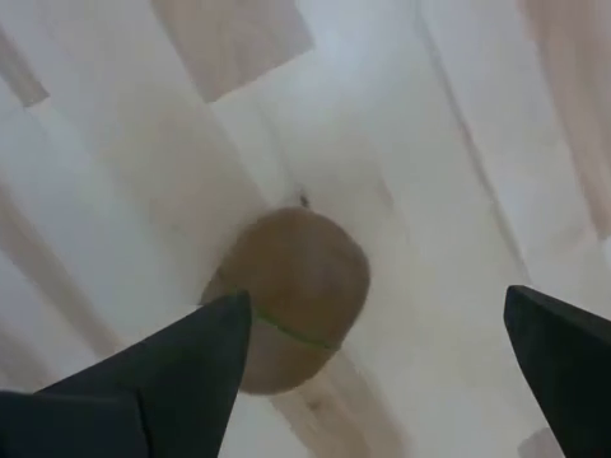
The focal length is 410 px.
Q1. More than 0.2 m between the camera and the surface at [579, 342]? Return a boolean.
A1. false

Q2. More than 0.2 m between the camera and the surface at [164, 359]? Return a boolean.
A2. false

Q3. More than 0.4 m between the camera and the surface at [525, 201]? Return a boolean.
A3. false

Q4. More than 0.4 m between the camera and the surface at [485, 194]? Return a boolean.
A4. false

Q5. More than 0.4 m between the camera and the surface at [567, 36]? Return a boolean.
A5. false

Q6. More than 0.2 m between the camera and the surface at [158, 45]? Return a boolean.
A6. false

